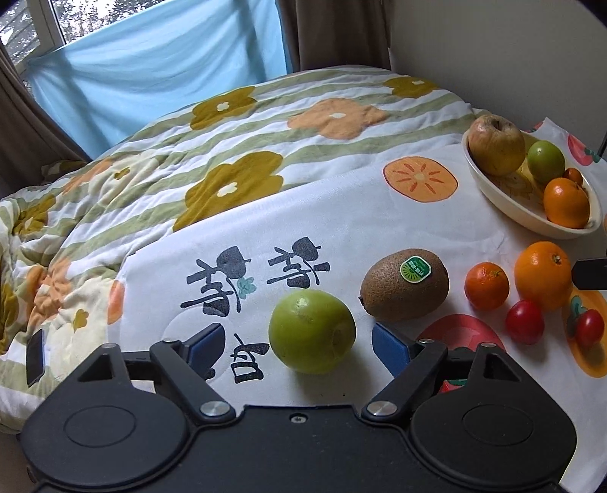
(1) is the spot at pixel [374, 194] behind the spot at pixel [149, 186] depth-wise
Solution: No
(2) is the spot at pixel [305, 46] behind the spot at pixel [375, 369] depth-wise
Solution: Yes
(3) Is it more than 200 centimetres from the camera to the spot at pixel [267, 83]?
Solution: No
